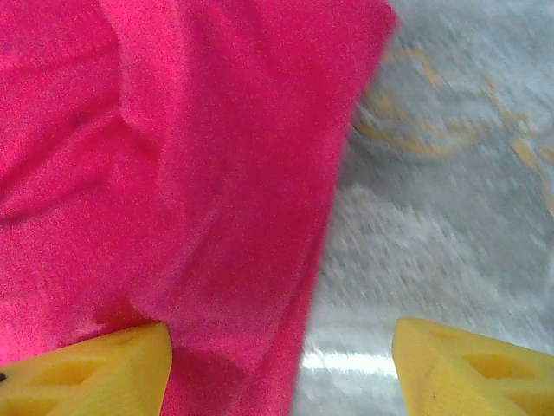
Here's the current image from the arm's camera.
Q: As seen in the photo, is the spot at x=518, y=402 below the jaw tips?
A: yes
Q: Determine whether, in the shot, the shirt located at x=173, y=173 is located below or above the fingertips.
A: above
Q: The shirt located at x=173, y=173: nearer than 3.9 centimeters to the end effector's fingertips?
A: no
